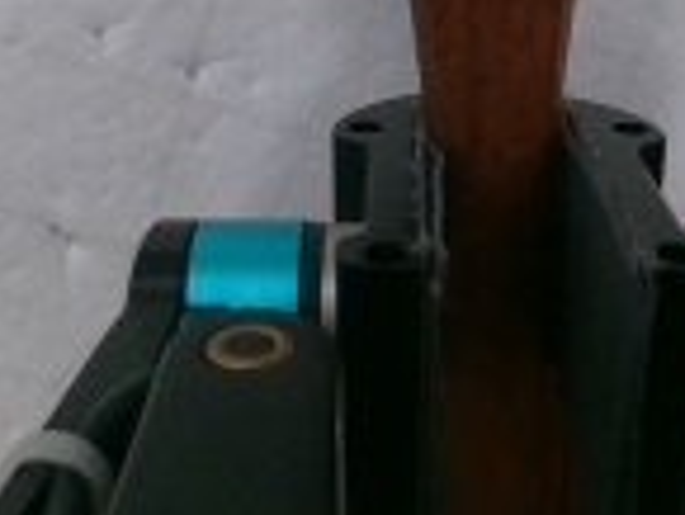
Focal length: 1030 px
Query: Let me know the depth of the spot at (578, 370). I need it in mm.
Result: 85 mm
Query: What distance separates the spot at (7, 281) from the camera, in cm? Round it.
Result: 12 cm
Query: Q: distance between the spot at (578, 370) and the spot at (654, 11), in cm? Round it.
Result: 5 cm
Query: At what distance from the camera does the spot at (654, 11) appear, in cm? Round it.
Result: 11 cm
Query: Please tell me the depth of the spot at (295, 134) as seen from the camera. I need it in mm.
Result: 117 mm
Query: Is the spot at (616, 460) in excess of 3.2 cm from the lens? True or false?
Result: true
